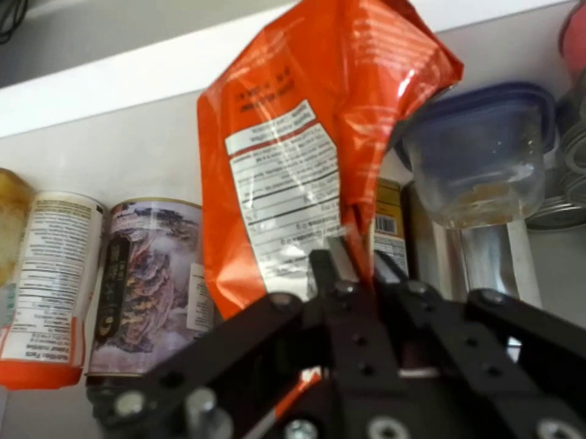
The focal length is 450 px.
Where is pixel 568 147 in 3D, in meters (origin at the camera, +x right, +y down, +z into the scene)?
(0.139, -0.037, 0.236)

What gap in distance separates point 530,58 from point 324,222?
130mm

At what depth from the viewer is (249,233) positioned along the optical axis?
0.178 metres

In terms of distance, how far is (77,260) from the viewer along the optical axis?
0.330m

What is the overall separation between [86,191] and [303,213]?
23.8cm

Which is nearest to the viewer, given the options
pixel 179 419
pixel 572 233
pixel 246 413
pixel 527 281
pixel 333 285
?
pixel 179 419

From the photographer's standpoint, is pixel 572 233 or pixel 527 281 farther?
pixel 572 233

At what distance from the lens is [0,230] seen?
299mm

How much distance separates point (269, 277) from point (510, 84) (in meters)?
0.155

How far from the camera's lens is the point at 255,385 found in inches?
4.43

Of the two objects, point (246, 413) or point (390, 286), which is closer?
point (246, 413)

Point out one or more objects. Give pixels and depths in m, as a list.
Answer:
- orange-capped bottle (50, 287): 0.314 m

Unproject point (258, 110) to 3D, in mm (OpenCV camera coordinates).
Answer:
(-14, -43, 174)

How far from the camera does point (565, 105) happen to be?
238 mm

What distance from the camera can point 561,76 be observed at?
224 mm

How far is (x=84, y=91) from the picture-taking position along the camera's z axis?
25.6 cm

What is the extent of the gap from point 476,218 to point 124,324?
24.7cm

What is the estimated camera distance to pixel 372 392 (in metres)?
0.082
